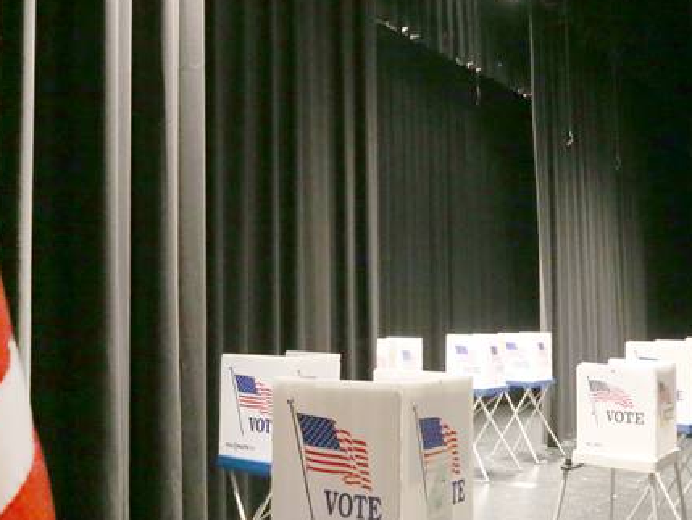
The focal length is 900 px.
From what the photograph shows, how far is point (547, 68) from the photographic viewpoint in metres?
10.2

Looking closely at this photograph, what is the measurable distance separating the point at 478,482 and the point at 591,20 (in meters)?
4.63

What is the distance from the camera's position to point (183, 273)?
2.17 meters

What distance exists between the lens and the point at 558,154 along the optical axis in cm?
1042

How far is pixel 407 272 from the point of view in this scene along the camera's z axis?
1009 centimetres

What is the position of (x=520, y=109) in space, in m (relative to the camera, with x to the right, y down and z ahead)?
(2.50, -2.18, 12.99)

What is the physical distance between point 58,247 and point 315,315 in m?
4.17

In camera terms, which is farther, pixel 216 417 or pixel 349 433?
pixel 216 417

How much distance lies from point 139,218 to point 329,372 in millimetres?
2026

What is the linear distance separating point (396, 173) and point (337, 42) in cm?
405

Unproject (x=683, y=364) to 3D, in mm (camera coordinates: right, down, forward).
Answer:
(1891, 578, 5210)

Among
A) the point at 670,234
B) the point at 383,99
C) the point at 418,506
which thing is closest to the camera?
the point at 418,506

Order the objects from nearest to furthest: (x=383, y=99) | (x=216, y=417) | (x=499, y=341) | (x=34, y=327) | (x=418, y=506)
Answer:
(x=34, y=327) < (x=418, y=506) < (x=216, y=417) < (x=499, y=341) < (x=383, y=99)

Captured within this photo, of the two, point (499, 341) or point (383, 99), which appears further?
point (383, 99)

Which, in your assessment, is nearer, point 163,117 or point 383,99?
point 163,117

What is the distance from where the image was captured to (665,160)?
15355mm

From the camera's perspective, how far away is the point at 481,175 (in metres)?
12.0

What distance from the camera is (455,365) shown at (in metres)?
7.42

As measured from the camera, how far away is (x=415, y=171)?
34.1ft

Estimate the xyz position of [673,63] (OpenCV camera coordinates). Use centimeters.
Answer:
(473, -284, 1309)

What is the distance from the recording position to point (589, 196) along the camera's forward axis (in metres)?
11.3

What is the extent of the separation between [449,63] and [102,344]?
9791mm

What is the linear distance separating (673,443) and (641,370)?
1.47 ft
